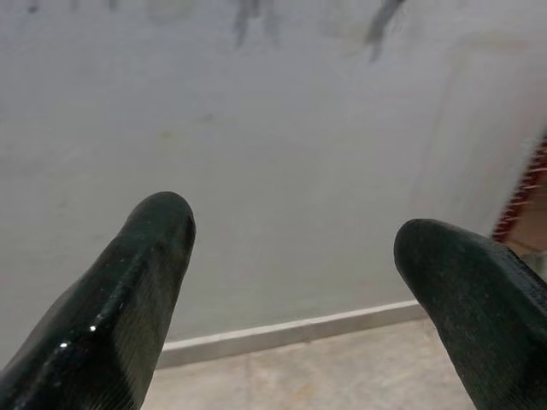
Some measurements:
please estimate depth for the point at (x=296, y=377)
Options: 0.481 m | 0.250 m | 0.130 m | 0.922 m
0.922 m
What depth does the camera see the point at (x=273, y=259) at?
Options: 0.486 m | 0.291 m | 0.813 m | 0.174 m
0.813 m
What's the z-distance of the point at (x=510, y=283) from the camera?
Options: 0.110 m | 0.186 m | 0.065 m | 0.038 m
0.065 m
How far does the camera sit from the point at (x=500, y=142)?
Options: 1.312 m | 0.507 m | 2.109 m | 0.816 m
0.816 m
